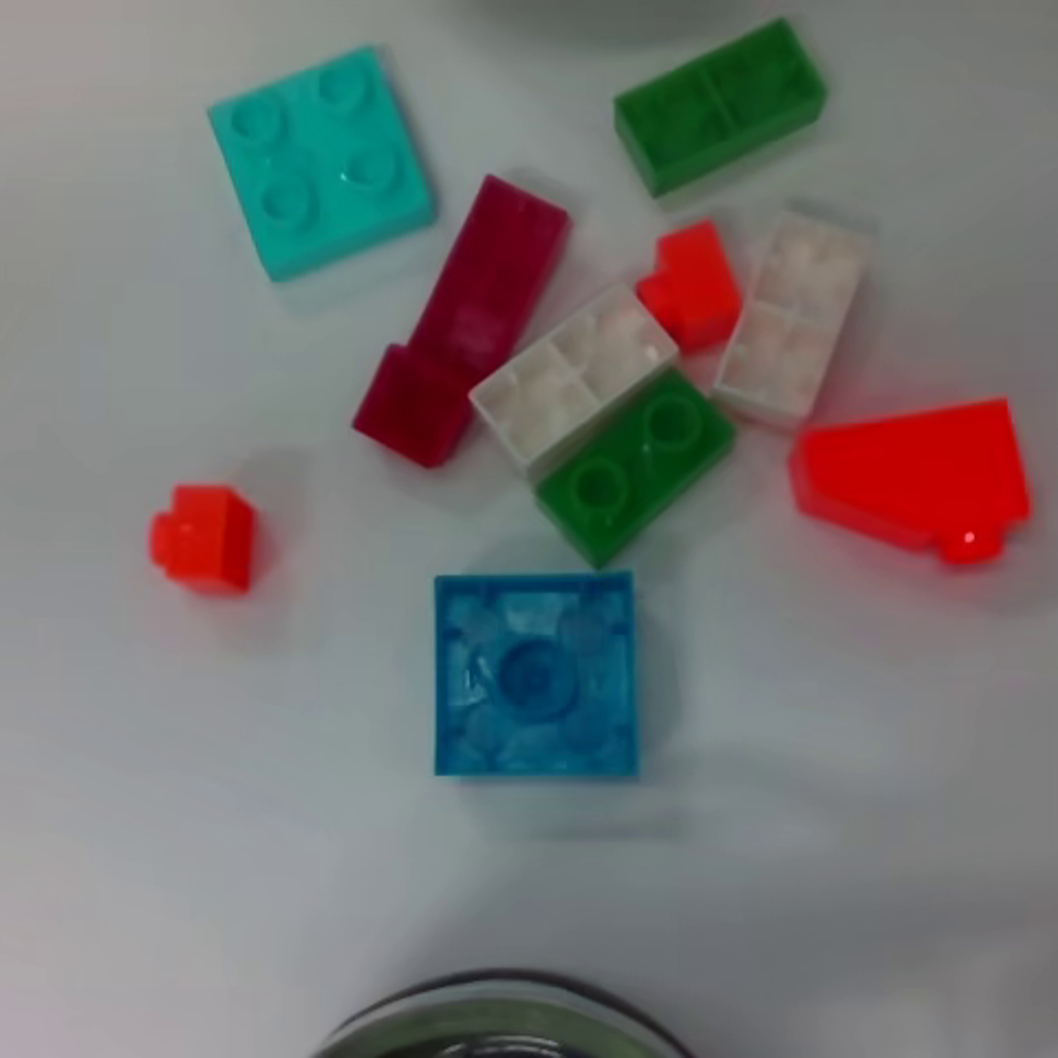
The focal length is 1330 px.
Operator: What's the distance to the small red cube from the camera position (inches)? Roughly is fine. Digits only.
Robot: 8
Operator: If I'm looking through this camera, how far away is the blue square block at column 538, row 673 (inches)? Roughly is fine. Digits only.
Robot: 8
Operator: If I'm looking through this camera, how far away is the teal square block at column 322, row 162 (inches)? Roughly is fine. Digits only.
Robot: 9
